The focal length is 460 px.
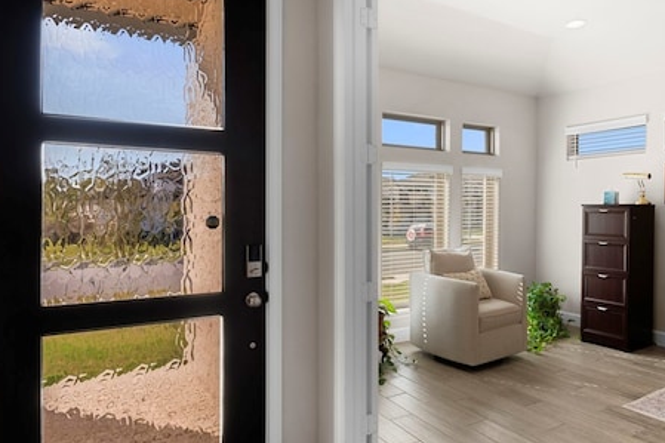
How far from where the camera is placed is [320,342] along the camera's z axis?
229 centimetres

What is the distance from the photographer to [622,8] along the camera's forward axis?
3.88m

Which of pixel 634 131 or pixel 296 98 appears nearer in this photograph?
pixel 296 98

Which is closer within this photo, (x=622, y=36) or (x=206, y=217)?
(x=206, y=217)

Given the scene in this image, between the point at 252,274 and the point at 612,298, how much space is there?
393 cm

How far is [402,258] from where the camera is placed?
16.0 ft

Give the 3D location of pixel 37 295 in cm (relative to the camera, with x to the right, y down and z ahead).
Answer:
(-109, 28, 179)

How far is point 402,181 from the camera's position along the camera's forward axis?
481cm

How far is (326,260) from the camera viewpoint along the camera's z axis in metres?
2.22

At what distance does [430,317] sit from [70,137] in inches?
128

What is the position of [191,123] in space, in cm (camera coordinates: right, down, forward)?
(-61, -43, 205)

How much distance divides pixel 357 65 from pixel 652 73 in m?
4.04

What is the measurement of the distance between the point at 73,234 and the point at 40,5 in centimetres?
86

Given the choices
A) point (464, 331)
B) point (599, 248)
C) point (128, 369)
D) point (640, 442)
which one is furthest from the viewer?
point (599, 248)

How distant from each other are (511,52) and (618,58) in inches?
41.5

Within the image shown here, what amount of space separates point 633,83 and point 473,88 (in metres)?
1.64

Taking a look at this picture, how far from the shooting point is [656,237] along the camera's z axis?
4.55 meters

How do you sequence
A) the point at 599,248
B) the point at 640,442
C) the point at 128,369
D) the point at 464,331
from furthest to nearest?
1. the point at 599,248
2. the point at 464,331
3. the point at 640,442
4. the point at 128,369

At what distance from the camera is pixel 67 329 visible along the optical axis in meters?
1.84

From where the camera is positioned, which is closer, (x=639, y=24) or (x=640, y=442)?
(x=640, y=442)

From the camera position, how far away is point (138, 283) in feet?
6.47

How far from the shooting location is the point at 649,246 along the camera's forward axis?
4464mm

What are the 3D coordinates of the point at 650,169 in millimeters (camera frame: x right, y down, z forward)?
(3283, -533, 4574)
